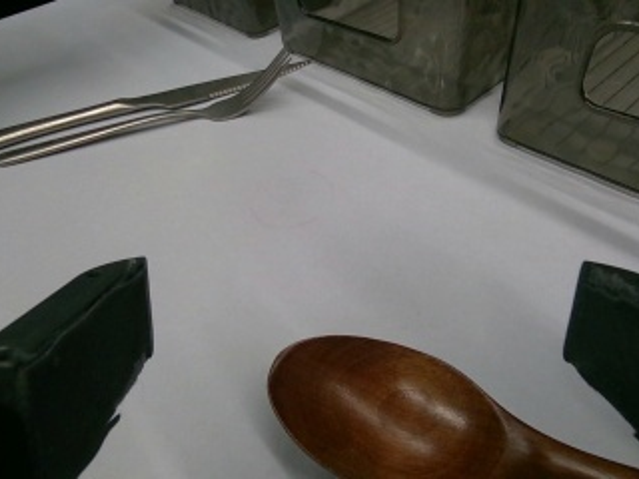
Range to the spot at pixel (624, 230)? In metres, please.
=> 0.161 metres
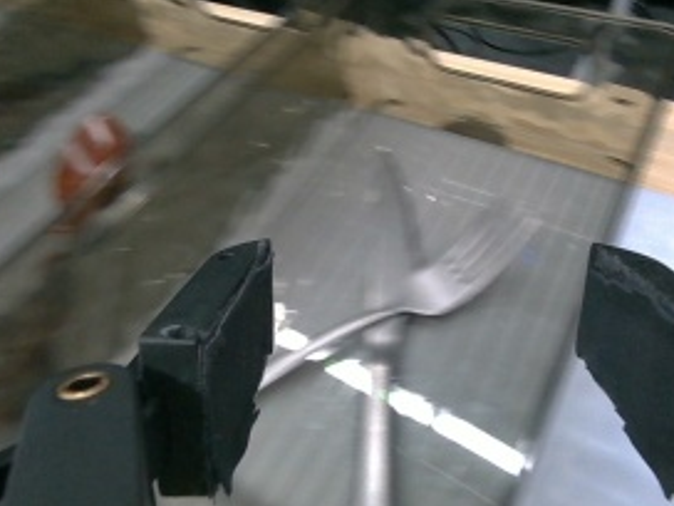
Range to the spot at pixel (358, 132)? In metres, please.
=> 0.308 metres
